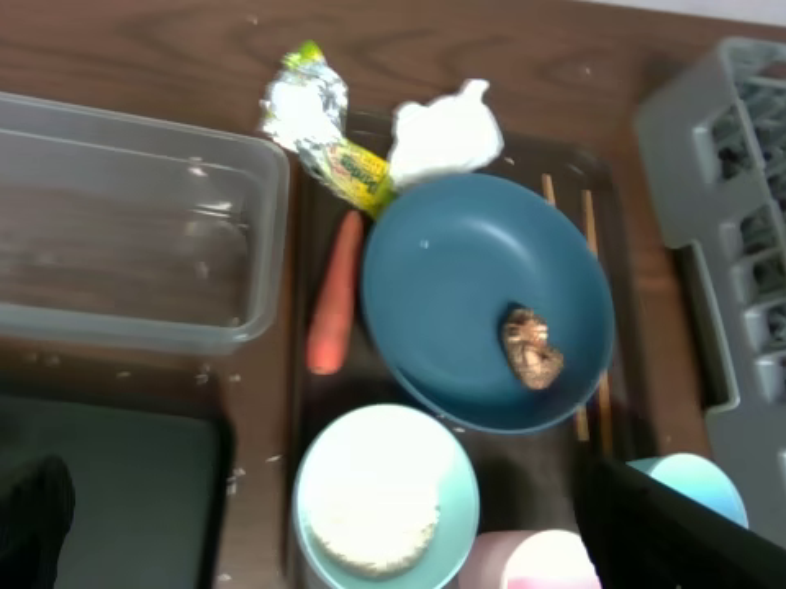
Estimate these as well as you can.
If someone slid the white tissue seen at (x=446, y=131) over to the carrot seen at (x=333, y=316), would it travel up or down in the frame? down
The white tissue seen at (x=446, y=131) moves left: farther from gripper? Write 1 for yes and 0 for no. 0
